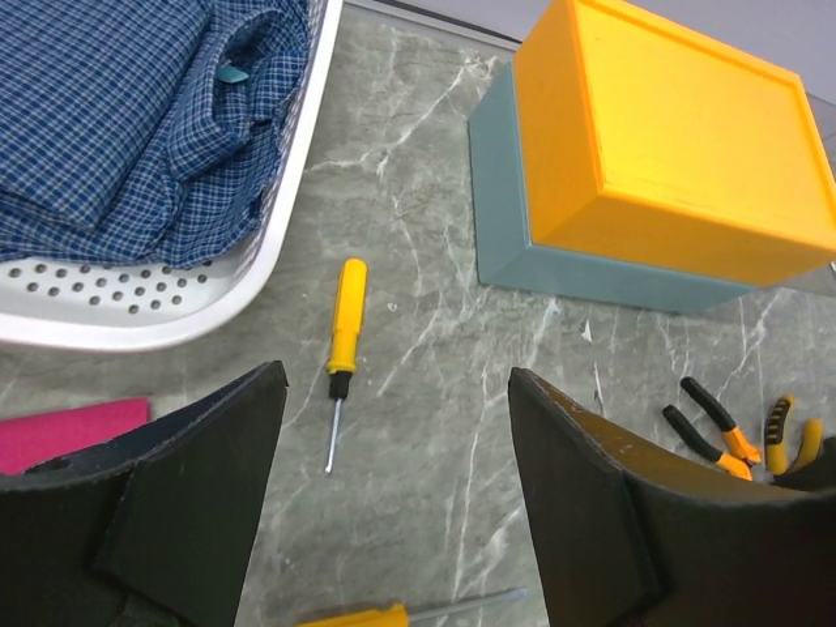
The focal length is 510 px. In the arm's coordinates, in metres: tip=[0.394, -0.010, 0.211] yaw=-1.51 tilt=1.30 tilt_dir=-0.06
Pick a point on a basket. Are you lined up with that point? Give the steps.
Basket: pixel (56, 306)
Spot straight below the gripper: (289, 455)
Offset right in the picture ≈ -0.141 m
Offset up in the picture ≈ 0.074 m
Picture right, in the arm's axes = (cos(yaw), sin(yaw)) = (cos(-1.51), sin(-1.51)) = (0.061, -0.998)
Picture up, in the arm's axes = (-sin(yaw), cos(yaw)) = (0.998, 0.061)
Move = offset right * picture right + offset up * picture up = -0.141 * (0.061, -0.998) + 0.074 * (0.998, 0.061) = (0.065, 0.145) m
New position = tip + move = (0.394, -0.010) + (0.065, 0.145) = (0.459, 0.135) m
Distance to move = sqrt(0.065^2 + 0.145^2) = 0.159 m
Lined up (within 0.02 m)? 0.159 >= 0.02, so no
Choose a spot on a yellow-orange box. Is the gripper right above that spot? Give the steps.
Yellow-orange box: pixel (674, 150)
Spot straight below the gripper: (289, 455)
Offset right in the picture ≈ 0.196 m
Offset up in the picture ≈ 0.179 m
Picture right, in the arm's axes = (cos(yaw), sin(yaw)) = (cos(-1.51), sin(-1.51)) = (0.061, -0.998)
Picture up, in the arm's axes = (-sin(yaw), cos(yaw)) = (0.998, 0.061)
Move = offset right * picture right + offset up * picture up = 0.196 * (0.061, -0.998) + 0.179 * (0.998, 0.061) = (0.191, -0.185) m
New position = tip + move = (0.394, -0.010) + (0.191, -0.185) = (0.585, -0.195) m
Distance to move = sqrt(0.191^2 + (-0.185)^2) = 0.266 m
Lined up (within 0.02 m)? 0.266 >= 0.02, so no
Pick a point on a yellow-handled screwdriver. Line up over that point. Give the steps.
Yellow-handled screwdriver: pixel (341, 366)
Spot straight below the gripper: (289, 455)
Offset right in the picture ≈ 0.024 m
Offset up in the picture ≈ 0.056 m
Picture right, in the arm's axes = (cos(yaw), sin(yaw)) = (cos(-1.51), sin(-1.51)) = (0.061, -0.998)
Picture up, in the arm's axes = (-sin(yaw), cos(yaw)) = (0.998, 0.061)
Move = offset right * picture right + offset up * picture up = 0.024 * (0.061, -0.998) + 0.056 * (0.998, 0.061) = (0.057, -0.021) m
New position = tip + move = (0.394, -0.010) + (0.057, -0.021) = (0.451, -0.031) m
Distance to move = sqrt(0.057^2 + (-0.021)^2) = 0.061 m
Lined up before moving (within 0.02 m)? 0.061 >= 0.02, so no
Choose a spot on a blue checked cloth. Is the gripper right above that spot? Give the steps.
Blue checked cloth: pixel (170, 192)
Spot straight below the gripper: (289, 455)
Offset right in the picture ≈ -0.092 m
Offset up in the picture ≈ 0.140 m
Picture right, in the arm's axes = (cos(yaw), sin(yaw)) = (cos(-1.51), sin(-1.51)) = (0.061, -0.998)
Picture up, in the arm's axes = (-sin(yaw), cos(yaw)) = (0.998, 0.061)
Move = offset right * picture right + offset up * picture up = -0.092 * (0.061, -0.998) + 0.140 * (0.998, 0.061) = (0.134, 0.100) m
New position = tip + move = (0.394, -0.010) + (0.134, 0.100) = (0.528, 0.090) m
Distance to move = sqrt(0.134^2 + 0.100^2) = 0.167 m
Lined up (within 0.02 m)? 0.167 >= 0.02, so no
